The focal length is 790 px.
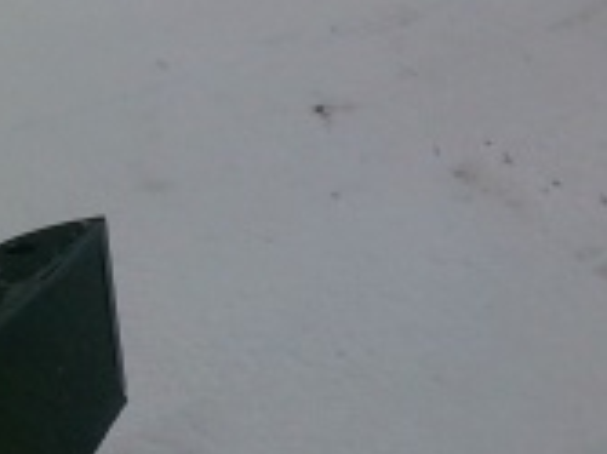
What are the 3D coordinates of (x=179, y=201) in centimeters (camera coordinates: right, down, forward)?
(-3.1, -0.6, 20.4)

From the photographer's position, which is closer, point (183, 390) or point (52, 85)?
point (183, 390)

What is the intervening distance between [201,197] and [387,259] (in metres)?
0.051

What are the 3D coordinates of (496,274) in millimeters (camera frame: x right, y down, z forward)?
(46, 11, 184)

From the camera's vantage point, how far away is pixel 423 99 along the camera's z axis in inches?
10.04

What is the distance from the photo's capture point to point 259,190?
0.208 meters

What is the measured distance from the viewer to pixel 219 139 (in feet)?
0.751

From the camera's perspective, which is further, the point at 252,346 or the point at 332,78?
the point at 332,78

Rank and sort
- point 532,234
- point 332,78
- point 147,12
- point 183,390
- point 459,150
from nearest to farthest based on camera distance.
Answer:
1. point 183,390
2. point 532,234
3. point 459,150
4. point 332,78
5. point 147,12

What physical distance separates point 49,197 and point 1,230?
0.016 metres

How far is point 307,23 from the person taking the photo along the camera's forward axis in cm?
30.1

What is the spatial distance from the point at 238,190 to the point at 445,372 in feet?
0.256

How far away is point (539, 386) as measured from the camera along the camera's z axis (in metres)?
0.156

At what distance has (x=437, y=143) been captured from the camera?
0.763 feet

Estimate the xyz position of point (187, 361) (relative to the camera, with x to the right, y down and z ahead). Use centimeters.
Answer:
(-2.3, 2.7, 15.9)

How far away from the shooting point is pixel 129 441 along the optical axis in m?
0.143

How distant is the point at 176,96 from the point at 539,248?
122 mm

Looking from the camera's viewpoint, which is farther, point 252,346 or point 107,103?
point 107,103

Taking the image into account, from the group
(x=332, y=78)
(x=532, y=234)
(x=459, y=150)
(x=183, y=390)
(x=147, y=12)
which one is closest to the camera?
(x=183, y=390)

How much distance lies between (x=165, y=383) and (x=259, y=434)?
2.2 cm

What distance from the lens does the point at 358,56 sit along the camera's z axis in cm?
27.9

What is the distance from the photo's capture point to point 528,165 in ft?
0.742

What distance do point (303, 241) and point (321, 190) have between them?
0.023 m
